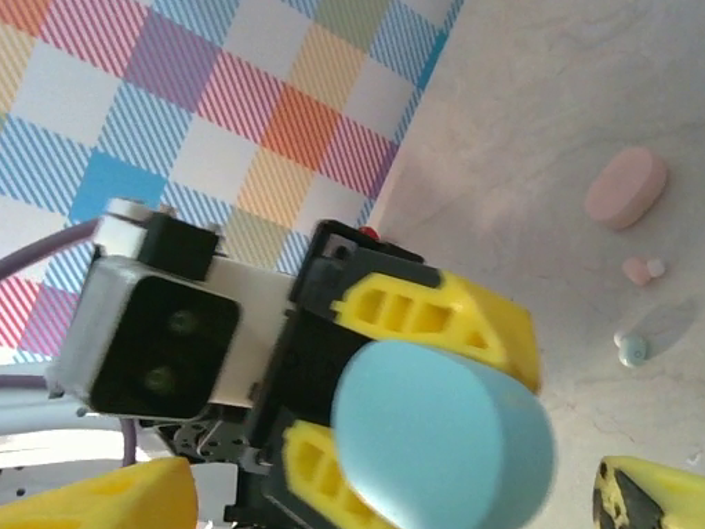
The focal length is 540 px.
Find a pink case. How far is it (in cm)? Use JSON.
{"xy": [627, 187], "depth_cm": 37.8}
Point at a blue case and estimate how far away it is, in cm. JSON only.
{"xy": [440, 442], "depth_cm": 11.7}
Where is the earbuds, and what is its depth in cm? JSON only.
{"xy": [639, 270], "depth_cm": 36.4}
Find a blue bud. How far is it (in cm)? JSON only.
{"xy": [629, 348], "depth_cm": 35.0}
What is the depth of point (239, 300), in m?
0.192
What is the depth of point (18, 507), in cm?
7.2
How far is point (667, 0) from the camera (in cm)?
43.4
